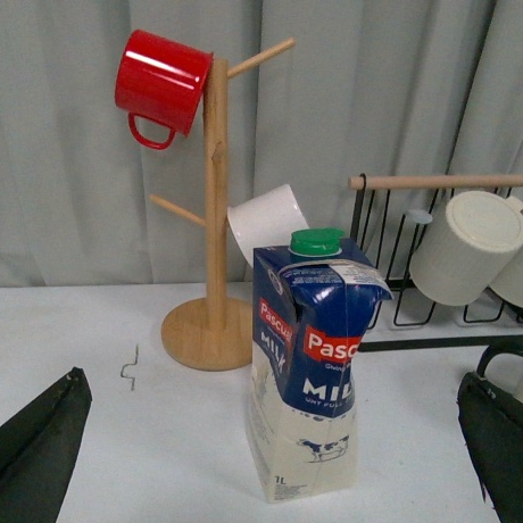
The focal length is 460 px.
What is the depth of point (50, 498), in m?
0.084
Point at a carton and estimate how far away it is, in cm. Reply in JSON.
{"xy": [315, 304], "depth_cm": 23.8}
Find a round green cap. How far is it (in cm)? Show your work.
Location: (307, 241)
Edges: (291, 241), (339, 241)
Span in the image = 339 - 291 = 48 px
Actual span ≈ 2.8 cm
Depth = focal length × actual span / span in the image = 460 × 2.8 / 48 = 26.8 cm
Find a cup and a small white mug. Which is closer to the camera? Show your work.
Cup: pixel (163, 73), depth ≈ 35.7 cm
Small white mug: pixel (266, 221), depth ≈ 42.3 cm
Depths: 35.7 < 42.3
Answer: cup
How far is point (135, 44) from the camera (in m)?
0.354
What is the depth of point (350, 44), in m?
0.441
